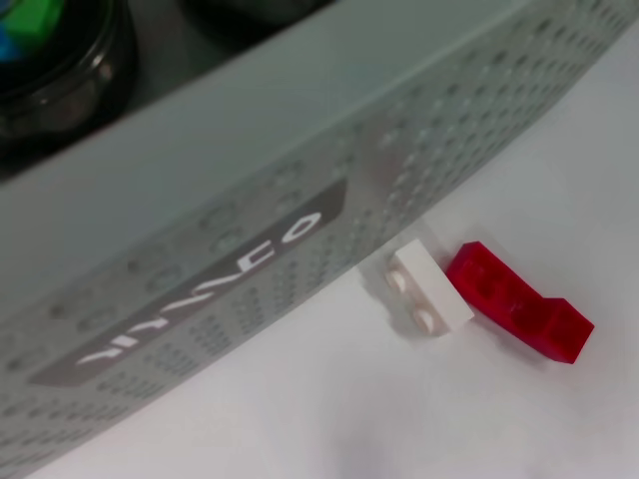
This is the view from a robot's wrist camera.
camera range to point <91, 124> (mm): 194
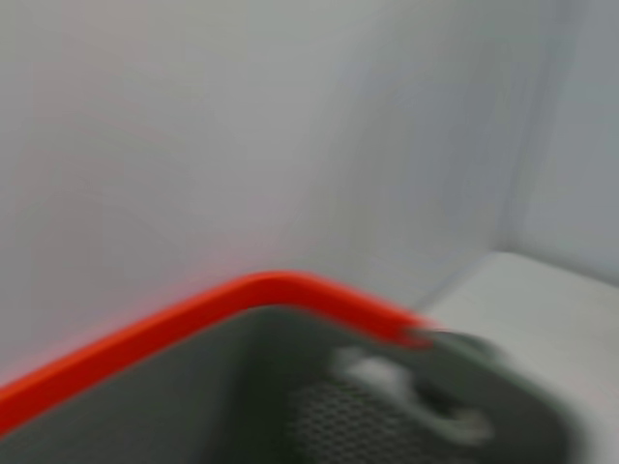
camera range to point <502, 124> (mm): 724
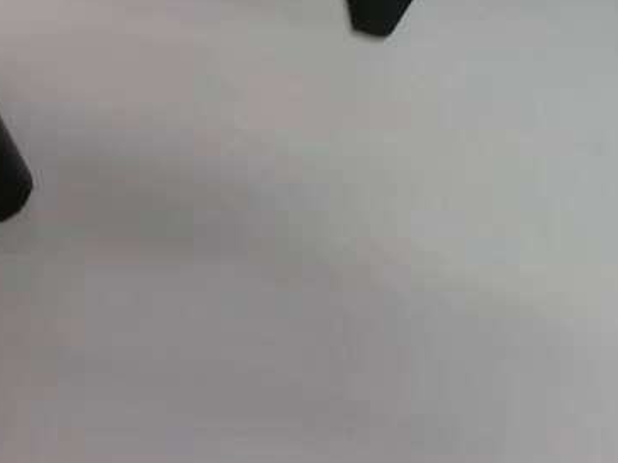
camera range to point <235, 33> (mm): 492
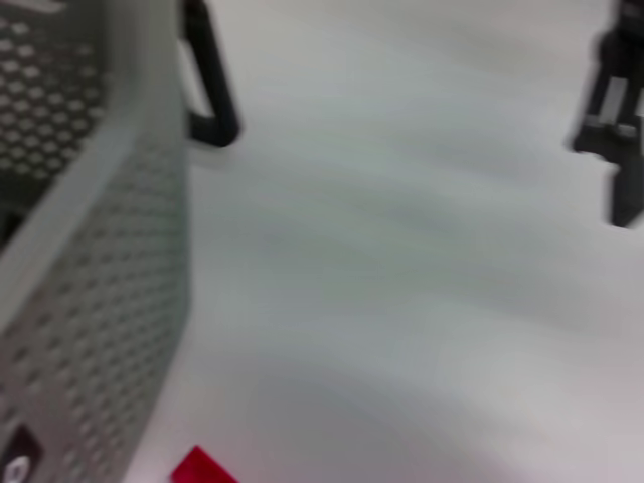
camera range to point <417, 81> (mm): 485
